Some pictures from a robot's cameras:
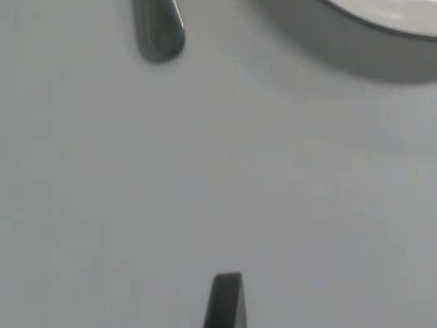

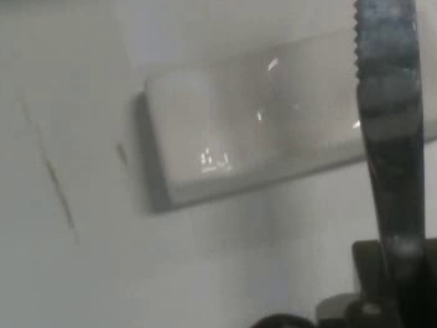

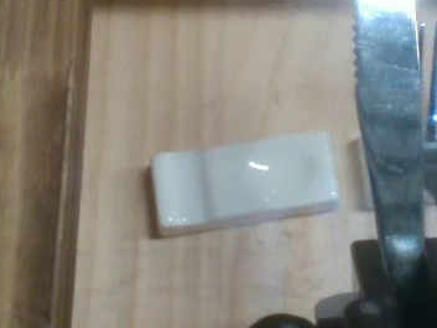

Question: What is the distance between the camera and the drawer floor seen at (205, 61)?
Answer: Seen from the camera, the drawer floor seen at (205, 61) lies at a depth of 33.2 cm.

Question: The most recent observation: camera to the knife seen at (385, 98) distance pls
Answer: The range from the camera to the knife seen at (385, 98) is 16.4 cm.

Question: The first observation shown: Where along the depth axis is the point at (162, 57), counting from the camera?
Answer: The z-distance from the camera to the point at (162, 57) is 35.8 cm.

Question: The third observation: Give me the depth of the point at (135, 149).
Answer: The point at (135, 149) has a depth from the camera of 32.2 cm.

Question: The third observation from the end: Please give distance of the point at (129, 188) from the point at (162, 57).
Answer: The direct distance between the point at (129, 188) and the point at (162, 57) works out to 6.4 cm.

